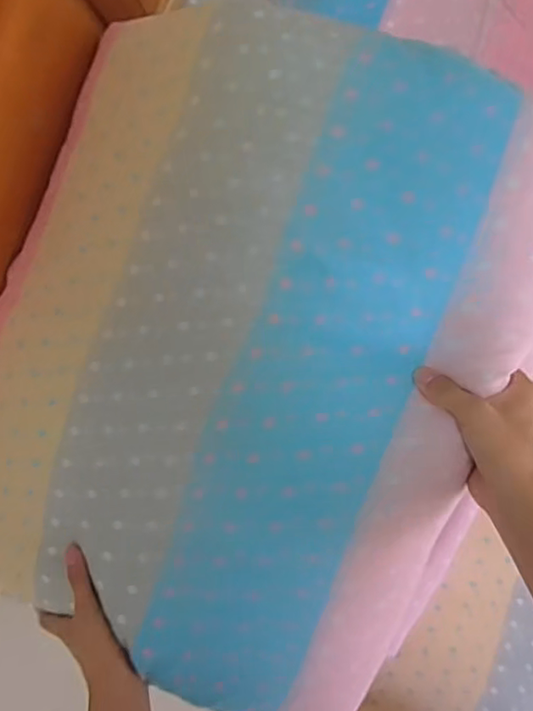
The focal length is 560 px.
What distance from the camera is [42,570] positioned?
0.514m

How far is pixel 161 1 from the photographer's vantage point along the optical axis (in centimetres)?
70.2

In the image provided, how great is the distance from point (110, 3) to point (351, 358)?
0.487 metres

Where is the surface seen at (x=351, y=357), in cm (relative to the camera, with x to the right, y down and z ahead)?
(6.3, 0.2, 42.0)

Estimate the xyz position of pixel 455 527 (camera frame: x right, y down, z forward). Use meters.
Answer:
(0.202, 0.184, 0.598)

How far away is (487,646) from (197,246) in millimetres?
631

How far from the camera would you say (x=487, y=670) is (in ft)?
2.346

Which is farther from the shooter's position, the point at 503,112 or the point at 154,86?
the point at 154,86

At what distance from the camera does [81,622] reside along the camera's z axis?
0.490 m

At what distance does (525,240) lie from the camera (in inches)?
15.51

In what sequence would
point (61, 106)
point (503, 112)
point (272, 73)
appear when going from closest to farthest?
point (503, 112), point (272, 73), point (61, 106)

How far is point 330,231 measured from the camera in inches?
16.41

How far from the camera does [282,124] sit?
433 millimetres

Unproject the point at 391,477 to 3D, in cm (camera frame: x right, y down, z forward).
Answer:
(9.1, 8.9, 40.9)

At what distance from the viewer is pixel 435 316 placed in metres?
0.411

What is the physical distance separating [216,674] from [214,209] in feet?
1.230

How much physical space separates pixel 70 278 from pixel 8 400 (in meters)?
0.137

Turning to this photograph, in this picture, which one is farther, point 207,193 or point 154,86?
point 154,86

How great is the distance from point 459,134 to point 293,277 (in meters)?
0.152

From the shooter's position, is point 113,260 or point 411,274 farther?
point 113,260

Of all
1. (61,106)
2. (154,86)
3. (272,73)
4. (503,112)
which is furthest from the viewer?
(61,106)

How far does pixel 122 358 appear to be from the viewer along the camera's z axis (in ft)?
1.527
